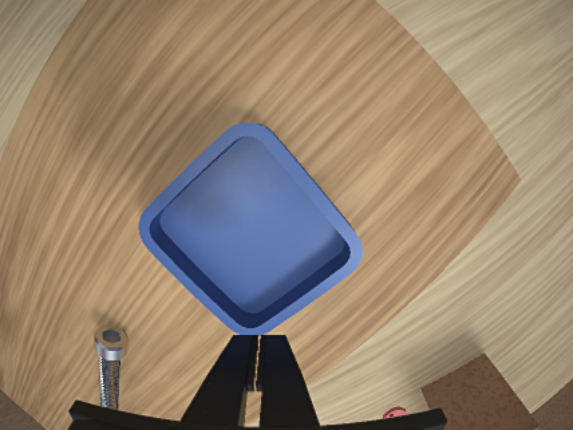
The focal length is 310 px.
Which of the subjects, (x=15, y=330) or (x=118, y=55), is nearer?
(x=118, y=55)

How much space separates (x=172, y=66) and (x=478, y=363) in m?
0.297

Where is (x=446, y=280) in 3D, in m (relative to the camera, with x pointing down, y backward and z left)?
(0.043, -0.181, -0.104)

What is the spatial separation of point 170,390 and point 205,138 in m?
0.190

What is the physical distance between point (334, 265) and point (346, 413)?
0.148 meters

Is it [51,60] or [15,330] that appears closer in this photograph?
[51,60]

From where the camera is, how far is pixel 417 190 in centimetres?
16.2

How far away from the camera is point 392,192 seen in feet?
0.532

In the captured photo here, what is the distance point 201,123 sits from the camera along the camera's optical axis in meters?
0.151

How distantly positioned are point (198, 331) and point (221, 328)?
1.6cm

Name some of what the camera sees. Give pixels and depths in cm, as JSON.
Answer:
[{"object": "box", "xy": [482, 417], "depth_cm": 15.5}, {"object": "bolt", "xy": [110, 348], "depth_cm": 16.5}, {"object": "tray", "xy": [251, 232], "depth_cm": 16.4}]

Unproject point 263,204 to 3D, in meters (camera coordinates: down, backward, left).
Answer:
(-0.006, -0.160, 0.012)

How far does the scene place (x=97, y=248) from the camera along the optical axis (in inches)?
6.70

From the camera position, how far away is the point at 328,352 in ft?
0.632

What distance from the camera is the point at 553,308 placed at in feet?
0.640

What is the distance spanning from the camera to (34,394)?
0.723 ft

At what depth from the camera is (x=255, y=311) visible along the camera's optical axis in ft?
0.586

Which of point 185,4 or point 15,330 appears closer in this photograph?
point 185,4
